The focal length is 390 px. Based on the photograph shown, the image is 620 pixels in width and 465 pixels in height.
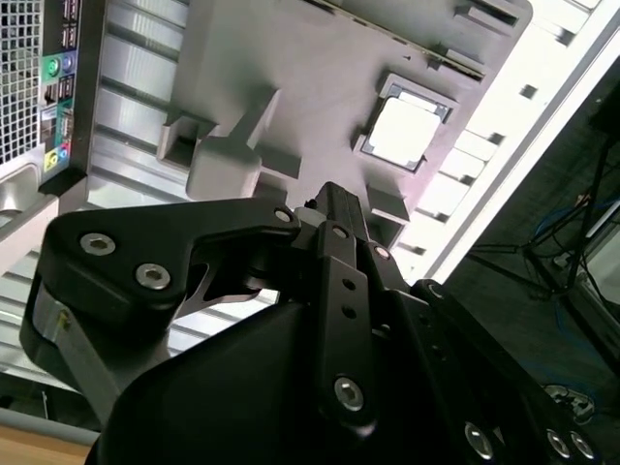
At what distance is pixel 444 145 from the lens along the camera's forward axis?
11.92 inches

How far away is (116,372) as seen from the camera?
6.6cm

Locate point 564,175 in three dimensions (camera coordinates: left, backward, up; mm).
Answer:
(-787, -1169, 165)

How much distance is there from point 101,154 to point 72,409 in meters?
2.013

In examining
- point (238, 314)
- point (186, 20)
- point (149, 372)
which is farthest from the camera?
point (238, 314)

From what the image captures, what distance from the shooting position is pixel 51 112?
0.858ft

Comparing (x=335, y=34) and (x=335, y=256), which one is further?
(x=335, y=34)

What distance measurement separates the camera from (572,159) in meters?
1.142

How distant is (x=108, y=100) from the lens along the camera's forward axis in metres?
0.299

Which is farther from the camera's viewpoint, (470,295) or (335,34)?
(470,295)

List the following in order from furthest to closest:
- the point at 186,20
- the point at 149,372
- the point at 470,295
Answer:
the point at 470,295
the point at 186,20
the point at 149,372

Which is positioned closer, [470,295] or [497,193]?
[497,193]

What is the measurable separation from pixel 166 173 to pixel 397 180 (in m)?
0.198

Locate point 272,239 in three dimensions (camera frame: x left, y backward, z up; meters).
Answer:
(0.010, -0.111, -0.003)

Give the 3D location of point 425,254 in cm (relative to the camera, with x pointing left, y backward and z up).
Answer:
(-11.1, -36.5, -2.4)

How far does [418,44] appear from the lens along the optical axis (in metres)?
0.265

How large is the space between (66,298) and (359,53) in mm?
254

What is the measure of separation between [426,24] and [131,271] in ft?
0.862

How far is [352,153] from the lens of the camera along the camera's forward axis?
310 millimetres

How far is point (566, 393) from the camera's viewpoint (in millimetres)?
1721

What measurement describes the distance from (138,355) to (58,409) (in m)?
2.271

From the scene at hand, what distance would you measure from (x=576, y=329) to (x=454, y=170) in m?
1.622

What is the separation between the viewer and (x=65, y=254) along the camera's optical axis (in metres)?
0.070
